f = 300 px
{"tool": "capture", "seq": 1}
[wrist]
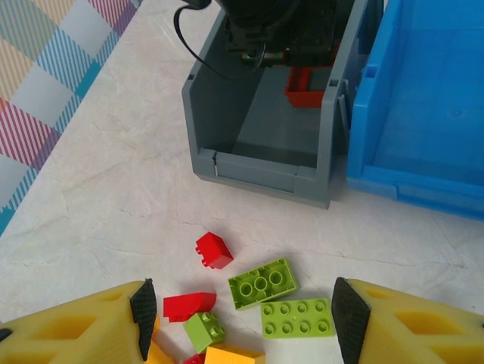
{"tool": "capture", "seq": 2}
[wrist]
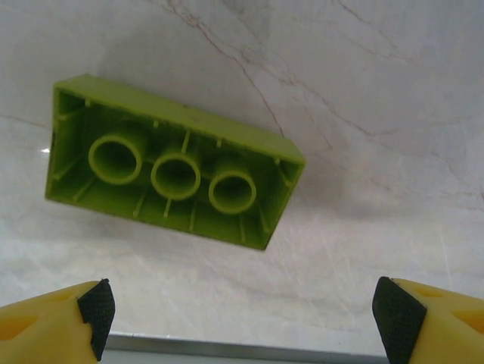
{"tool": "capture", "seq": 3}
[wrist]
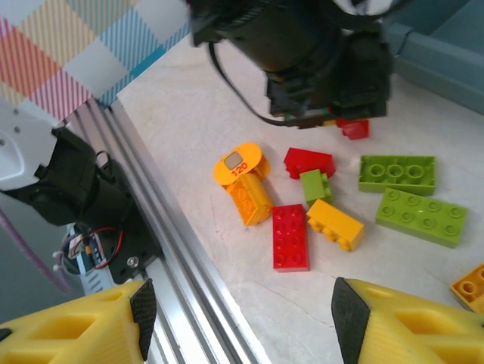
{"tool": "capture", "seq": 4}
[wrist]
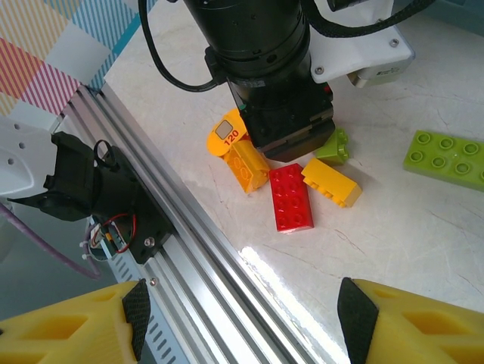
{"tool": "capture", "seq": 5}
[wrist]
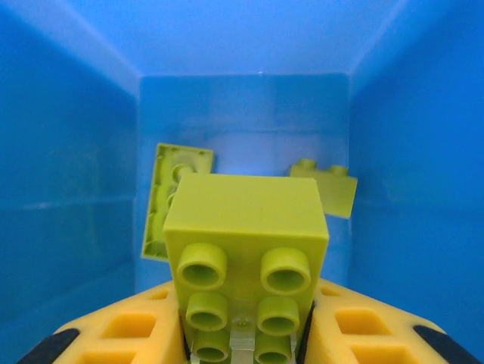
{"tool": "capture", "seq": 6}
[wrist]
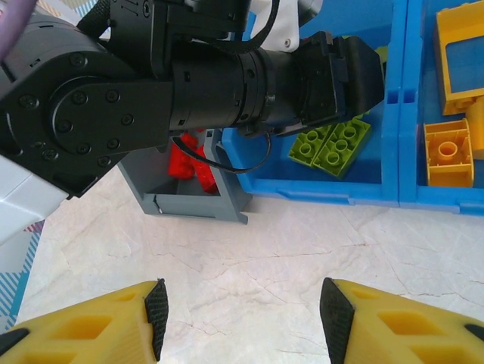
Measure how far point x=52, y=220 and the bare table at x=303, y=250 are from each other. approx. 53.1 cm
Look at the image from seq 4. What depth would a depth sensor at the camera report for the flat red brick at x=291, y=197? approx. 29.0 cm
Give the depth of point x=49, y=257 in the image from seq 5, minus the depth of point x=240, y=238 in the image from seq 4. -22.0 cm
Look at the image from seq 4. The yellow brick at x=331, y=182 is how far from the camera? approx. 26.0 cm
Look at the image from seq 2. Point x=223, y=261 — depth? approx. 12.1 cm
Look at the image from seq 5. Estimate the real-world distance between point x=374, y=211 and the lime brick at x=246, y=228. approx. 10.4 cm
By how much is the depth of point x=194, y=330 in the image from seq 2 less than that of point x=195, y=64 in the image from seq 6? 2.5 cm
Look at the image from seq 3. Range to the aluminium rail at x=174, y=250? approx. 36.1 cm
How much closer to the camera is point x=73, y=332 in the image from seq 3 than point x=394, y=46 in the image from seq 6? 15.4 cm
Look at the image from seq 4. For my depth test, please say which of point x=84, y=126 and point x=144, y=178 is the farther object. point x=84, y=126
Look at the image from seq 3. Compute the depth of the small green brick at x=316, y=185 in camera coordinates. approx. 28.7 cm
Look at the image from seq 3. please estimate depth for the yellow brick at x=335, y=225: approx. 26.4 cm
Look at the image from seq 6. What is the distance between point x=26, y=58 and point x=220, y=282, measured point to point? approx. 31.8 cm
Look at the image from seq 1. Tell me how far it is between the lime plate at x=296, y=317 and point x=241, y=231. approx. 11.1 cm
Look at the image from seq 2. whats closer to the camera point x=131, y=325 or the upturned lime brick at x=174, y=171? the upturned lime brick at x=174, y=171
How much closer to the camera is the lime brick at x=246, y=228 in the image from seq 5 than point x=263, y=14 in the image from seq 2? 2.7 cm
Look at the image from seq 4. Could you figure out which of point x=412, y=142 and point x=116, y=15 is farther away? point x=116, y=15
